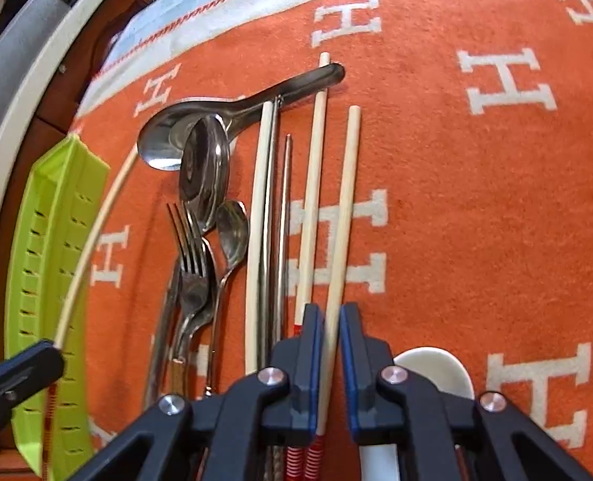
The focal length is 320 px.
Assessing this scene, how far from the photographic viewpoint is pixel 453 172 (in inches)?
4.80

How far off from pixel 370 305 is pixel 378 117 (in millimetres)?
89

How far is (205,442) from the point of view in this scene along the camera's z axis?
67mm

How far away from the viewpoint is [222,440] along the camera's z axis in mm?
57

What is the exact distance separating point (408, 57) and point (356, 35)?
0.04 metres

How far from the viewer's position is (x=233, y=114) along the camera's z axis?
17.8 cm

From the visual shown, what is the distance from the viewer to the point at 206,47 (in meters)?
0.23

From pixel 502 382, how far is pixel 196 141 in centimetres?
18.3

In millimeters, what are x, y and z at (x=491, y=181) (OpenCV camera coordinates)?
(80, -24, 114)

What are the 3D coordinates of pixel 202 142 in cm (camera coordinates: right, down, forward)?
(-5.1, -5.1, 16.0)

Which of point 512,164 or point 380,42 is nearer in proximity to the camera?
point 512,164

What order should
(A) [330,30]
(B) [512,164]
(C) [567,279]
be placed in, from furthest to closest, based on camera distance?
(A) [330,30]
(B) [512,164]
(C) [567,279]

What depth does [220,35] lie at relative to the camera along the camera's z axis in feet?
0.74

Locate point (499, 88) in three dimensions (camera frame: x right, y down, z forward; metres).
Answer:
(0.096, -0.074, 0.119)

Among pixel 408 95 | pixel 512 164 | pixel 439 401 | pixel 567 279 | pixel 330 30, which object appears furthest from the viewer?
pixel 330 30

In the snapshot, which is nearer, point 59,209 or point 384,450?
point 384,450

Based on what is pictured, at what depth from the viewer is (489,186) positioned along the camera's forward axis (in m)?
0.11

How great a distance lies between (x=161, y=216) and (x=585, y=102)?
250 millimetres

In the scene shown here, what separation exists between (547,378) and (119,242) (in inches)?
10.20

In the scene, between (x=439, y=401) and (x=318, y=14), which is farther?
(x=318, y=14)

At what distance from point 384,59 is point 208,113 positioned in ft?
0.35

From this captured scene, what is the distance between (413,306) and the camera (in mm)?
117

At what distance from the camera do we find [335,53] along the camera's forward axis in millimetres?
166
